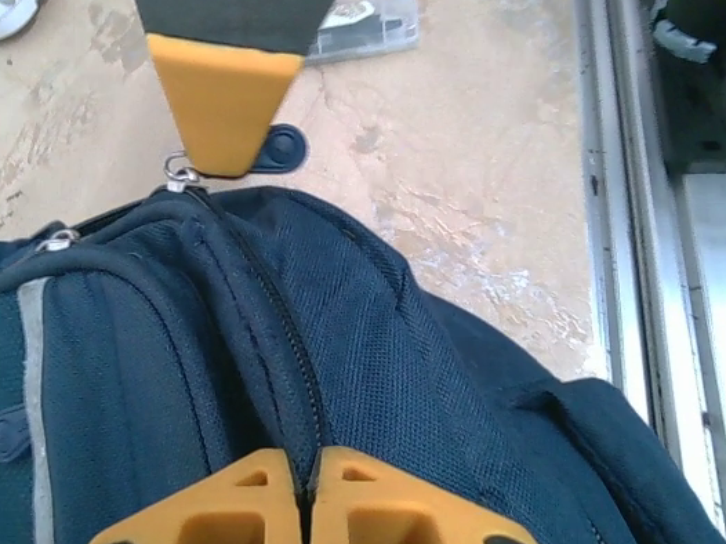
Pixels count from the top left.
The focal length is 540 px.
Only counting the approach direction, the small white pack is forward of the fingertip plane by 13 inches.
